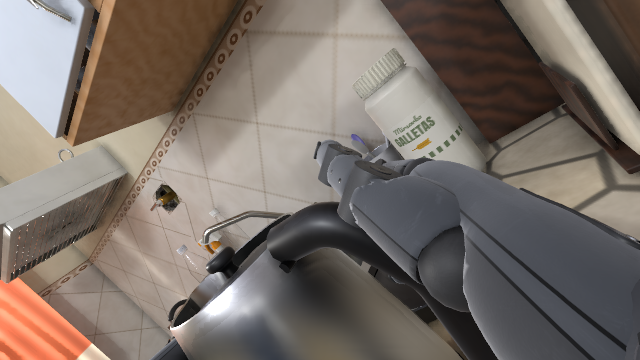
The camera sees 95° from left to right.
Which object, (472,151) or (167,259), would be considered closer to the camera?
(472,151)

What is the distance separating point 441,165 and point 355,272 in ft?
0.393

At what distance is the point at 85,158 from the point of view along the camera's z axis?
1079 millimetres

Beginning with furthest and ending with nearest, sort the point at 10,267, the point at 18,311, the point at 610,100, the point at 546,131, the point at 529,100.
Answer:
the point at 18,311 → the point at 10,267 → the point at 529,100 → the point at 546,131 → the point at 610,100

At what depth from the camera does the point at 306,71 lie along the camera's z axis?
686 millimetres

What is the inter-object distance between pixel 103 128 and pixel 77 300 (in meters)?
1.476

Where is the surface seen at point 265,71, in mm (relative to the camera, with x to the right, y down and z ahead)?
(-135, -268, 726)

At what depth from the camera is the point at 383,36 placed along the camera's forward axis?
59.0 cm

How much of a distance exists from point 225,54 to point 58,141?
3.379 ft

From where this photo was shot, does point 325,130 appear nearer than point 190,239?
Yes

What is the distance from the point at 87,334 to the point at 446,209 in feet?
7.068

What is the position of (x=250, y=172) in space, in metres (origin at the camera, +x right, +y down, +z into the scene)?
(-0.215, -0.023, 0.908)

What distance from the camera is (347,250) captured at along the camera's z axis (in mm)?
147

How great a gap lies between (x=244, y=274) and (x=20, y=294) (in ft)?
6.443

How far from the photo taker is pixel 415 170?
0.124m

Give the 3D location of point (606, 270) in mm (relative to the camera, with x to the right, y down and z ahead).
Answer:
(50, 16, 51)

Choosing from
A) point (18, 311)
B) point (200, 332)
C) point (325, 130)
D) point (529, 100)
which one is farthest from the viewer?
point (18, 311)

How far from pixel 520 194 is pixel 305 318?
0.130 m

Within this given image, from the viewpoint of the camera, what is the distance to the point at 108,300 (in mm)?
1721

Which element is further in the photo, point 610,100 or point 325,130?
point 325,130

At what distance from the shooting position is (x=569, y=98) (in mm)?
378

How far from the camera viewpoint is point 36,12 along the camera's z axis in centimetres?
48.2

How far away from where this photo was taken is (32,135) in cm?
131.9
